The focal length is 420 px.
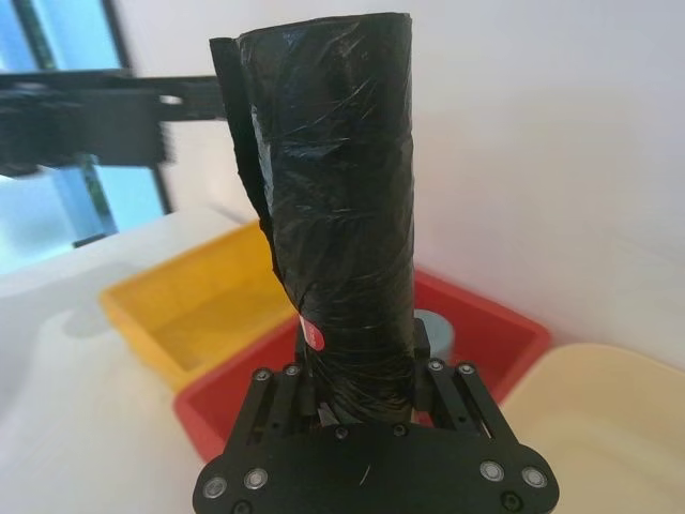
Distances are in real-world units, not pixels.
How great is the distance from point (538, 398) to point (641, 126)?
19.5cm

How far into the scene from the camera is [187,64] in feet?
2.005

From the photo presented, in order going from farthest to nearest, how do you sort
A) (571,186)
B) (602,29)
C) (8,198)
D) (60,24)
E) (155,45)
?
(8,198) → (60,24) → (155,45) → (571,186) → (602,29)

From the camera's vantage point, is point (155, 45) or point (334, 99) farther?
point (155, 45)

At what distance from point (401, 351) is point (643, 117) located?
22.1 centimetres

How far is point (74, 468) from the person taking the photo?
332 mm

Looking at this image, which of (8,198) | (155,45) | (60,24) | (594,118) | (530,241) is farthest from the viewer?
(8,198)

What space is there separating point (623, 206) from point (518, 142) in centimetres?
8.4

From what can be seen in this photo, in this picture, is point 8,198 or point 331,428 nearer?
point 331,428

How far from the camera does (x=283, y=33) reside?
8.9cm

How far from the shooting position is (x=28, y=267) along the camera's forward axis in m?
0.587

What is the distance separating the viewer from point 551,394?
12.54 inches

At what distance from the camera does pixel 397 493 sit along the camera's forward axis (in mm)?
99

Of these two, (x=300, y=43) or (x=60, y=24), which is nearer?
(x=300, y=43)

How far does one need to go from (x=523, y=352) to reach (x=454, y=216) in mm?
130

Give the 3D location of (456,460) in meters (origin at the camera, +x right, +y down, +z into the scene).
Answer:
(0.029, 0.052, 0.107)

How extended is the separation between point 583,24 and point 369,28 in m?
0.232

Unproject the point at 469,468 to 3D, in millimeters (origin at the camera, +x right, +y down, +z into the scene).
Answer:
(31, 53, 104)

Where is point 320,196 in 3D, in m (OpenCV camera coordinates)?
(-0.006, -0.015, 0.108)

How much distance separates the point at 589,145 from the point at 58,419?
48.1 cm

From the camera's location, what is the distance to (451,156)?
363 mm

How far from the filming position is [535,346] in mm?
317

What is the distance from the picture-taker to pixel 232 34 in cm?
49.3
